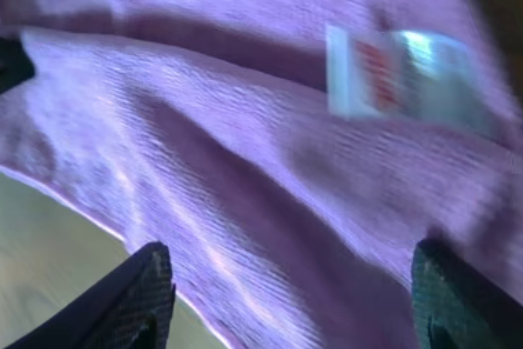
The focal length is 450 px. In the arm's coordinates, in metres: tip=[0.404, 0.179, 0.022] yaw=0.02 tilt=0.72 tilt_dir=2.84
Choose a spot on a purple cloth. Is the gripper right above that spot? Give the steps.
Purple cloth: at (169, 128)
Spot straight below the gripper: (356, 227)
Error right in the image ≈ -0.070 m
Error up in the image ≈ 0.016 m
Image right, in the arm's axes = (cos(yaw), sin(yaw)) = (cos(0.02), sin(0.02)) = (1.000, 0.020)
Image up, in the arm's axes = (-sin(yaw), cos(yaw)) = (-0.020, 1.000)
Move = error right × image right + error up × image up = -0.070 × (1.000, 0.020) + 0.016 × (-0.020, 1.000) = (-0.070, 0.015) m
Target = tip + move = (0.404, 0.179) + (-0.070, 0.015) = (0.334, 0.194) m
Length of the move = √((-0.070)² + 0.015²) = 0.072 m
Lined up (within 0.02 m)? 0.072 ≥ 0.02, so no
